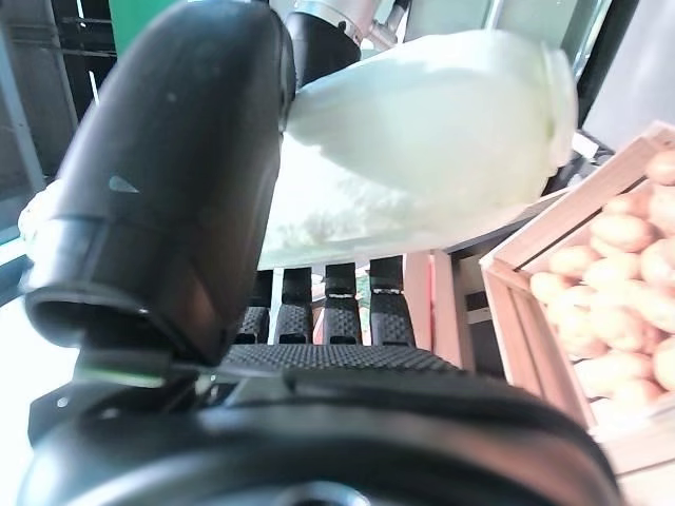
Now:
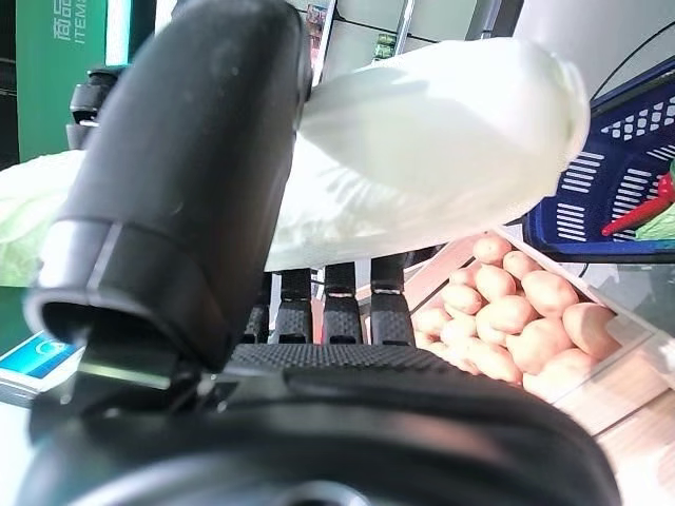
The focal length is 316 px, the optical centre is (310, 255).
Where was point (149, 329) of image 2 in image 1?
on the gripper
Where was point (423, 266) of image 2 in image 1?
[566, 193]
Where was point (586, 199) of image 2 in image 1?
out of view
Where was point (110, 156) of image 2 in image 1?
moved
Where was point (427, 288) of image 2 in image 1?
[569, 221]
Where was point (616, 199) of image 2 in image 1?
out of view
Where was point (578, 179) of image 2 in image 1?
out of view
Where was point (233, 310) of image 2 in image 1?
on the gripper
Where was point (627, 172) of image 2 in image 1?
out of view
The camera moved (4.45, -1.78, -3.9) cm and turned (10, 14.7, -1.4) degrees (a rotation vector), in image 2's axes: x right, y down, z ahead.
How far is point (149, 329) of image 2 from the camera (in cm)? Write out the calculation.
Match in image 1: it moves with the camera, so can't triangulate
Estimated depth ≈ 5.3 cm
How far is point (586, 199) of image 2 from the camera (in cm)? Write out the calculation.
Match in image 1: out of view, so can't triangulate
Estimated depth ≈ 69.7 cm
